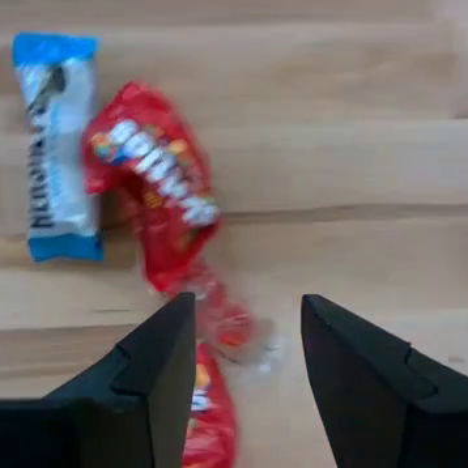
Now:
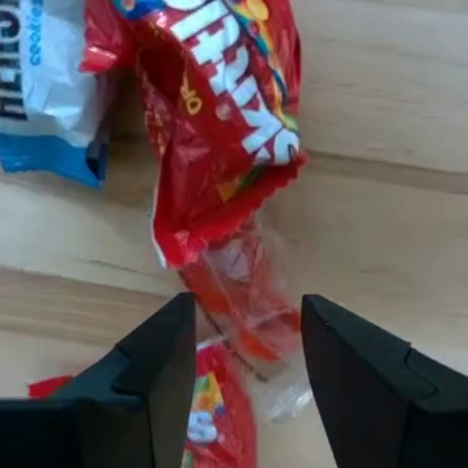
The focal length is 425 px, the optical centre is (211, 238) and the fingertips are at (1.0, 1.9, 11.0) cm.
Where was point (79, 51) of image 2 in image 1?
[83, 183]
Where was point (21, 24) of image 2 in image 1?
[47, 174]
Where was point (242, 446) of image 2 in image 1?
[228, 408]
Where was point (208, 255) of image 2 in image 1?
[180, 285]
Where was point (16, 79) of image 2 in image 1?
[44, 205]
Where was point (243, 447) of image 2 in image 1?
[229, 409]
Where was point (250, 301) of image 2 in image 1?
[212, 313]
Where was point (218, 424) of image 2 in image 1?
[208, 396]
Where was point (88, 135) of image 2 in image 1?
[92, 229]
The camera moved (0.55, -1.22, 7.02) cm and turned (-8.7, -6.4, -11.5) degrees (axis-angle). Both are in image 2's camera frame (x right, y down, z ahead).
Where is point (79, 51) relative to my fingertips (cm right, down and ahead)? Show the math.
Match in image 1: (83, 183)
Lens distortion: small
With the camera's turn undone = (83, 183) rotated by (8.7, 6.4, 11.5) degrees = (149, 98)
Shift in x = 149 − 79 = 70 px
Pixels from centre = 149 − 211 = -62 px
Depth = (focal length × move right − pixels from centre × move ahead) ÷ shift = (425 × 0.55 − (-62) × 7.02) ÷ 70 = (233.75 − (-435.24)) ÷ 70 = 668.99 ÷ 70 = 9.6 cm
Right of the camera = (x − centre x) × depth ÷ focal length = (79 − 211) × 9.6 ÷ 425 = -3.0 cm
Down from the camera = (y − centre y) × depth ÷ focal length = (51 − 238) × 9.6 ÷ 425 = -4.2 cm
From the fingertips = (right, down, depth) − fingertips = (-3.0, -4.2, 9.6) − (1.0, 1.9, 11.0) = (-4.0, -6.1, -1.4) cm
Is that point where the fingertips would close? no
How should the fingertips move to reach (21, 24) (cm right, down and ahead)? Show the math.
Match in image 1: (47, 174)
Lens distortion: small
With the camera's turn undone = (47, 174) rotated by (8.7, 6.4, 11.5) degrees = (116, 82)
Shift in x = 116 − 21 = 95 px
Pixels from centre = 116 − 211 = -95 px
Depth = (focal length × move right − pixels from centre × move ahead) ÷ shift = (425 × 0.55 − (-95) × 7.02) ÷ 95 = (233.75 − (-666.9)) ÷ 95 = 900.65 ÷ 95 = 9.5 cm
Right of the camera = (x − centre x) × depth ÷ focal length = (21 − 211) × 9.5 ÷ 425 = -4.2 cm
Down from the camera = (y − centre y) × depth ÷ focal length = (24 − 238) × 9.5 ÷ 425 = -4.8 cm
From the fingertips = (right, down, depth) − fingertips = (-4.2, -4.8, 9.5) − (1.0, 1.9, 11.0) = (-5.2, -6.7, -1.5) cm
Is that point where the fingertips would close? no
